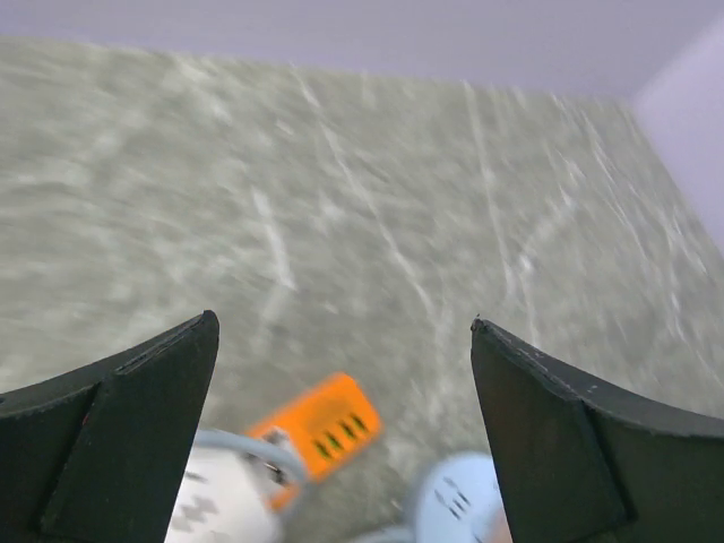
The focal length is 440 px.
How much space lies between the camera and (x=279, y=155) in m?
0.427

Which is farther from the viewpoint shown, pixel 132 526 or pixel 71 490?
pixel 132 526

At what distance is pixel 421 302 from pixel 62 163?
0.320 m

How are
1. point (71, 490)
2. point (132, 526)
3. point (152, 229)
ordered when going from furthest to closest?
1. point (152, 229)
2. point (132, 526)
3. point (71, 490)

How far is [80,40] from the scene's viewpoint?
0.407 meters

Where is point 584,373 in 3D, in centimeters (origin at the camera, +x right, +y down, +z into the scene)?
(5.0, 2.2, 9.8)

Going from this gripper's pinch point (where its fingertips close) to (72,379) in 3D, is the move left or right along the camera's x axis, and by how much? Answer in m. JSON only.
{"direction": "left", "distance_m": 0.054}

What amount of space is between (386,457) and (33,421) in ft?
0.979

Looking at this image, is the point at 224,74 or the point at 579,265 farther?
the point at 579,265

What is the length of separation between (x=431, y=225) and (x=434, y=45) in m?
0.235

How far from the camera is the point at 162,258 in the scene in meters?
0.342

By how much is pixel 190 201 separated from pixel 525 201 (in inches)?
14.68

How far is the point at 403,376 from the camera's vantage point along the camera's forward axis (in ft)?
1.207

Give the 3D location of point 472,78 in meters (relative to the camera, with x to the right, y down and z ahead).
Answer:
(0.150, -0.263, 0.592)

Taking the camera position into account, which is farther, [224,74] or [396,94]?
[396,94]

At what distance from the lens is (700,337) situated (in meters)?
0.526

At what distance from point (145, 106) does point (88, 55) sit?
74 millimetres

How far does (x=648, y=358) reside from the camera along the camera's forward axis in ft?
1.569

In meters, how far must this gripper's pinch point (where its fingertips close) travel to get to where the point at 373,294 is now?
0.245

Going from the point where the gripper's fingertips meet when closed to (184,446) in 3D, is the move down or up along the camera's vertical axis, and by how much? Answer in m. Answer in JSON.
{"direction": "down", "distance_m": 0.031}

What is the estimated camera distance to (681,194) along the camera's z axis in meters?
0.663

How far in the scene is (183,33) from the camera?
16.89 inches

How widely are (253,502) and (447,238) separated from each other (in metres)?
0.318

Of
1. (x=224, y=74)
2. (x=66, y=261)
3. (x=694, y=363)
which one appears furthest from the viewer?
(x=694, y=363)

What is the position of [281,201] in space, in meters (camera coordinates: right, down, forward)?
(-0.072, -0.066, 0.404)

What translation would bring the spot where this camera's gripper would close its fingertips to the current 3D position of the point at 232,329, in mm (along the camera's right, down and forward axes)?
(-91, 24, 187)

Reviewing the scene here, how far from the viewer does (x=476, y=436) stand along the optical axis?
0.367 meters
